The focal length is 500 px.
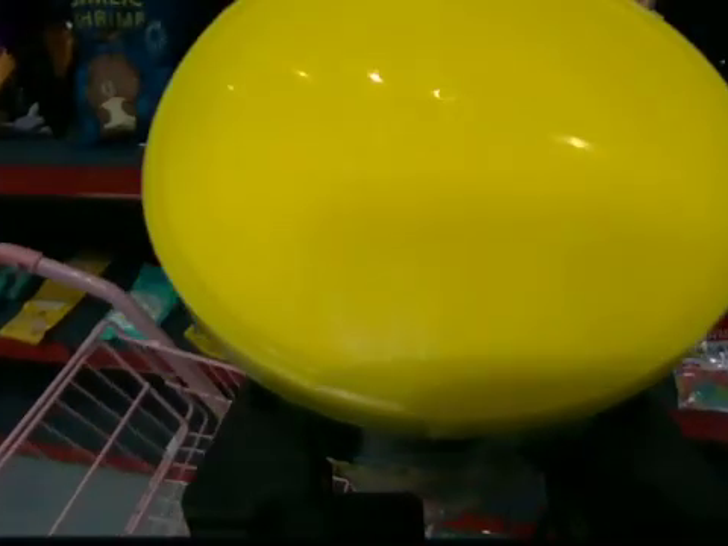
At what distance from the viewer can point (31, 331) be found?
104.3 cm

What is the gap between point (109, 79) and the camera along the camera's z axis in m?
0.75

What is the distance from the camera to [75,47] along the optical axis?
76.3 cm

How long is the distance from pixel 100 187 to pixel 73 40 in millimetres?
242

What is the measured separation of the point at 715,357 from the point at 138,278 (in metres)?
1.15

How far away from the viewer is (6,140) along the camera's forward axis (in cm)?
79.9

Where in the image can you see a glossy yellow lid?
(452, 197)

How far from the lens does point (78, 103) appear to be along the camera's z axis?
2.517 ft

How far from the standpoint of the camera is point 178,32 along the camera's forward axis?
73.1cm

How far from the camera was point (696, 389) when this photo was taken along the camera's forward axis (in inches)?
28.93

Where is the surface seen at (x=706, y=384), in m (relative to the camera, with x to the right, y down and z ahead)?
(0.539, 0.176, 0.736)

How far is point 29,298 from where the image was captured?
1.10m

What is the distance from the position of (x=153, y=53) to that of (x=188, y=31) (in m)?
0.06

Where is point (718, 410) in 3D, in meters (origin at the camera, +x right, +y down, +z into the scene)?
(0.542, 0.210, 0.713)
